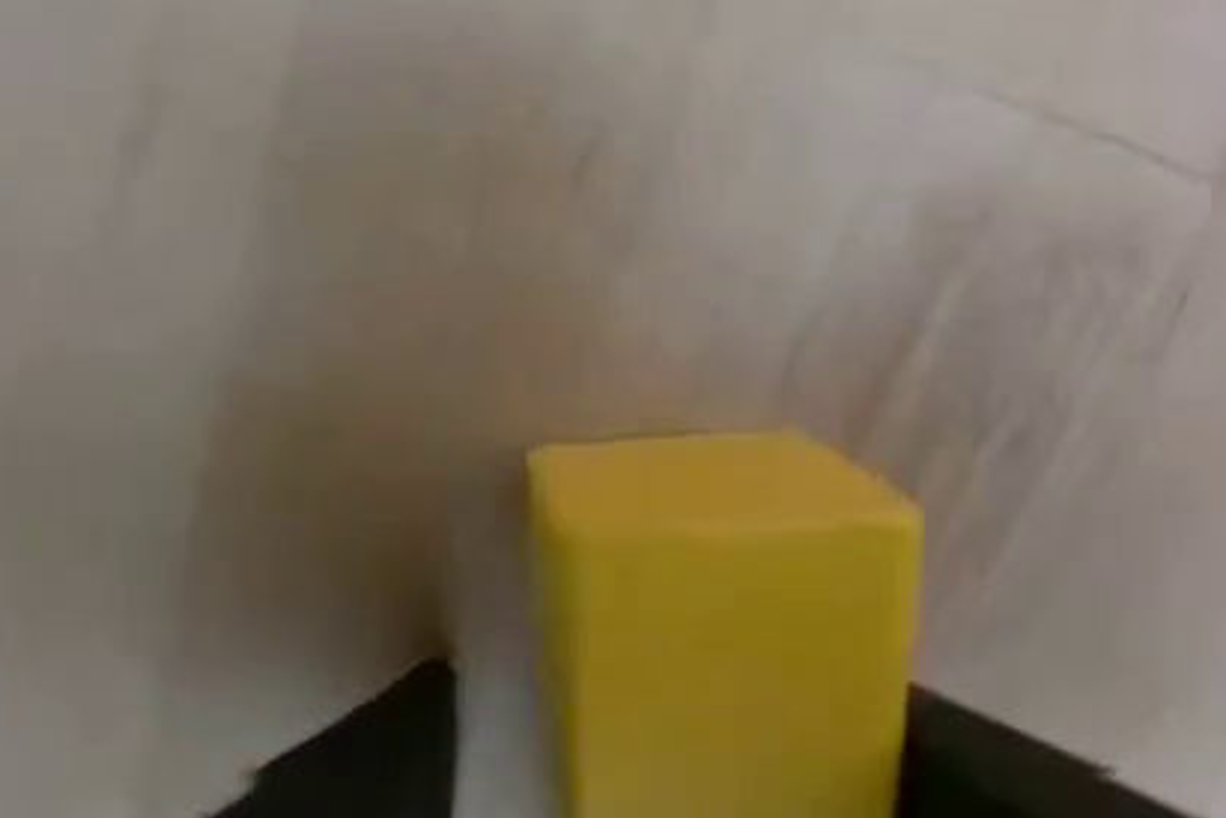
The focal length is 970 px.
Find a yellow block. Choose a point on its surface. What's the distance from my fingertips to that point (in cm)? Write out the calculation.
Where the fingertips would meet: at (641, 695), depth ~ 10.9 cm
Yellow block: at (726, 544), depth ~ 7.2 cm
Ahead = object depth - fingertip depth = 7.2 - 10.9 = -3.7 cm
Right of the fingertips ~ 0.3 cm
Down from the fingertips ~ -1.8 cm
Total distance = sqrt(ahead**2 + right**2 + down**2) = sqrt((-3.7)**2 + 0.3**2 + (-1.8)**2) = 4.1 cm
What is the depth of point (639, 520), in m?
0.074
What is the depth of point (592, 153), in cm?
9.0
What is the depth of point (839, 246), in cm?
9.6
